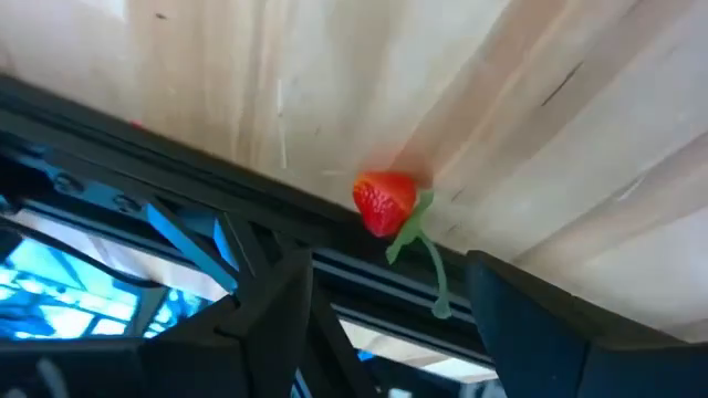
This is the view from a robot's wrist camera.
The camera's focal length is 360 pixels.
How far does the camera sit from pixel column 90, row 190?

12.4cm

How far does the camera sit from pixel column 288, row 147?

12.7cm

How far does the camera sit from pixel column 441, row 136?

10.9cm

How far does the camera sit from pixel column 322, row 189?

14.2cm

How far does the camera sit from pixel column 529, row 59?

8.5cm

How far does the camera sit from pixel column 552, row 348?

6.6cm

